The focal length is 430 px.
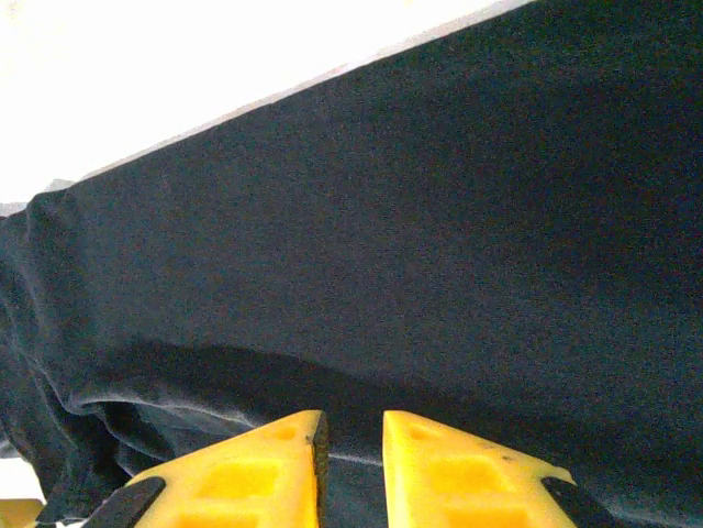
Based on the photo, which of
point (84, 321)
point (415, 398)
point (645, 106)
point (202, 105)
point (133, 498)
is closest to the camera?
point (133, 498)

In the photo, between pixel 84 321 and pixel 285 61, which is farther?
pixel 84 321

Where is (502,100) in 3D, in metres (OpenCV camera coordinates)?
(0.041, -0.045, 0.116)

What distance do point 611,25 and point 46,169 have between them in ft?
1.002

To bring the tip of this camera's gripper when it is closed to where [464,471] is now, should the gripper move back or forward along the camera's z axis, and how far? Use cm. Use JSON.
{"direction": "back", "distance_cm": 2.3}

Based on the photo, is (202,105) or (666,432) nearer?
(666,432)

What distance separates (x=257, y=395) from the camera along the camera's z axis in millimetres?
177

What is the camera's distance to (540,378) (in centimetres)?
12.6

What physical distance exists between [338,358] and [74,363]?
19.4cm

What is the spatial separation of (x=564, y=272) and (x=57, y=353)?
0.292m

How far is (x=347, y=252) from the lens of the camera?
0.154 meters

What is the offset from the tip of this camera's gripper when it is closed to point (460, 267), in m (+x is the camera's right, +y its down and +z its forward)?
(0.033, -0.036, 0.039)

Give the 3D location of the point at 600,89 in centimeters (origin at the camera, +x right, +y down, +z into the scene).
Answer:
(6.0, -4.3, 10.3)

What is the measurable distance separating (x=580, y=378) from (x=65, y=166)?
0.287m

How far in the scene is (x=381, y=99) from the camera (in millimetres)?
135

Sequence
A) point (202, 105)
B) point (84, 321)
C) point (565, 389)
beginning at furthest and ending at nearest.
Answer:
point (84, 321) > point (202, 105) > point (565, 389)

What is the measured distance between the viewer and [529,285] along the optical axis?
122 millimetres

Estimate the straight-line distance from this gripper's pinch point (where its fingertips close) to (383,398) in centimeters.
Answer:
6.4

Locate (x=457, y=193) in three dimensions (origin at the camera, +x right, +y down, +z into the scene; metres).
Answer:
(0.031, -0.022, 0.128)

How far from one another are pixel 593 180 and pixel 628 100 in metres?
0.019

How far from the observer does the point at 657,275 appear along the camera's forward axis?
0.105 m

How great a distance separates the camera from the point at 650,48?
0.097 m

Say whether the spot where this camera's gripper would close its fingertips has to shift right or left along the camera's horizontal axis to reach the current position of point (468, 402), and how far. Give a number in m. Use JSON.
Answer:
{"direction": "right", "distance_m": 0.037}

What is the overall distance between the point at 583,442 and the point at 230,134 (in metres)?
0.163

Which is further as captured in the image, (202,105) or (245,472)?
(202,105)

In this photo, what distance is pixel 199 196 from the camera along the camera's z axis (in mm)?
191

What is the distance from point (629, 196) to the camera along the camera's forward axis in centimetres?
10.5
